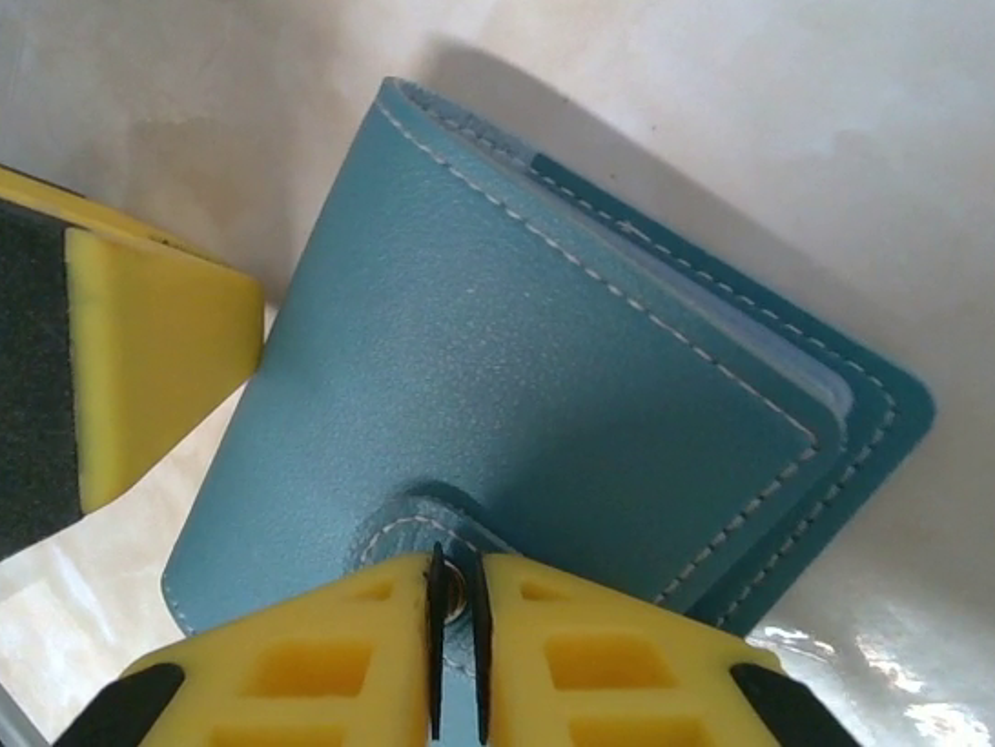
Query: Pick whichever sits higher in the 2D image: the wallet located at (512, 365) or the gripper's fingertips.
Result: In the 2D image, the wallet located at (512, 365) appears higher than the gripper's fingertips.
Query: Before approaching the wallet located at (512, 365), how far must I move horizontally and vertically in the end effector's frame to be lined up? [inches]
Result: You'd move 0.3 in right and 1.1 in up.
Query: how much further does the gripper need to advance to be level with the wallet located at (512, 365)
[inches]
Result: 0.4 in in the pointing direction.
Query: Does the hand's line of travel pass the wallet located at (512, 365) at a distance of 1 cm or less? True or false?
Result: False
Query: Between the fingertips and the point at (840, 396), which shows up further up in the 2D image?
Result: In the 2D image, the point at (840, 396) appears further up.
